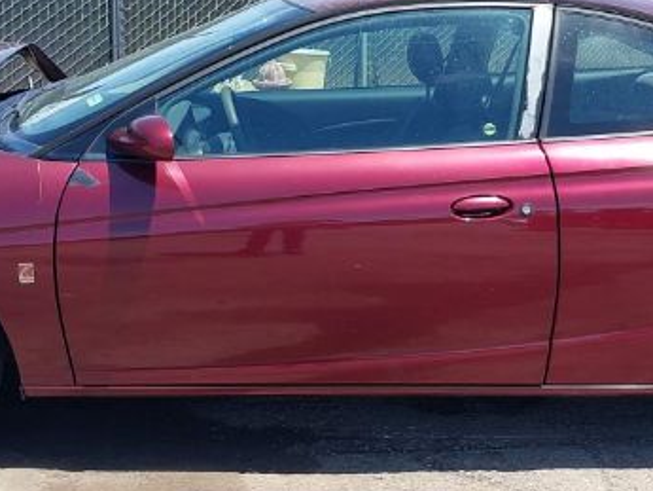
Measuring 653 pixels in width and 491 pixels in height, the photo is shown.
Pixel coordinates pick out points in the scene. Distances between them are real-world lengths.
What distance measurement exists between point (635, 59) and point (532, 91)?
1.26 ft

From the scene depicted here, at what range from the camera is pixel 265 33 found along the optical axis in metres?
4.38

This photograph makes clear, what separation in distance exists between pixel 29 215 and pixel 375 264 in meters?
1.08

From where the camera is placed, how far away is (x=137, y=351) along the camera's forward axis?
4262mm

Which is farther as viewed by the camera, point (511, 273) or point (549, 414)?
point (549, 414)

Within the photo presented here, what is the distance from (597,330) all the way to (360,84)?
1.20m

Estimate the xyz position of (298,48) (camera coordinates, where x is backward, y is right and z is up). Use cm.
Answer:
(-439, -9, 65)

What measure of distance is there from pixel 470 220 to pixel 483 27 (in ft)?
2.30

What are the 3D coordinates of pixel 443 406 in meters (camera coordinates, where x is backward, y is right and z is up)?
(-5.08, 0.44, -0.61)

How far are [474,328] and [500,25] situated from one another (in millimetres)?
1013

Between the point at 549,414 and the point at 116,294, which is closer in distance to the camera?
the point at 116,294

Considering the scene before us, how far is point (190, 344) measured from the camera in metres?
4.25

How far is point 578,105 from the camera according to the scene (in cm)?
432

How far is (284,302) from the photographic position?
13.8 ft

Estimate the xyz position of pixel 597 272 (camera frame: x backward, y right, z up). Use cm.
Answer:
(-425, 86, -8)

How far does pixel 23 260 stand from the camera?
416cm

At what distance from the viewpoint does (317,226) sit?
13.6ft

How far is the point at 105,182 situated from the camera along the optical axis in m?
4.17

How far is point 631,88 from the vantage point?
438 cm

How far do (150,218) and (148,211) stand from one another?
0.02 meters
